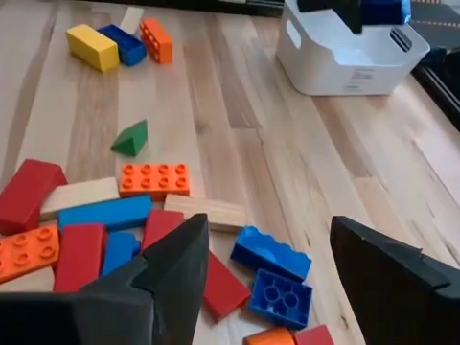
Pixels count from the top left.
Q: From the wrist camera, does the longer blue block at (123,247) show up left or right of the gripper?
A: To reach the longer blue block at (123,247), the hand has to go left.
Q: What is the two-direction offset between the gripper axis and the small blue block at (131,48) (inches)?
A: In the end effector's frame, pointing the fingers straight at the small blue block at (131,48) calls for a shift of 6.3 inches to the left and 2.7 inches up.
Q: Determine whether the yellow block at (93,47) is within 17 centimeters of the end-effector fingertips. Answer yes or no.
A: no
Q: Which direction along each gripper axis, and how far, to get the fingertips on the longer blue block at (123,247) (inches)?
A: The hand-frame displacement from the fingertips to the longer blue block at (123,247) is 4.1 inches to the left, 3.1 inches down and 4.2 inches forward.
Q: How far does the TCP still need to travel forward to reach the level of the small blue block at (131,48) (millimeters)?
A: The forward offset of the small blue block at (131,48) from the gripper's fingertips along the approach axis is 349 millimeters.
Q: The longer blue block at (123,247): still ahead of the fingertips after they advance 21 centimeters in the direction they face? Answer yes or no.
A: no
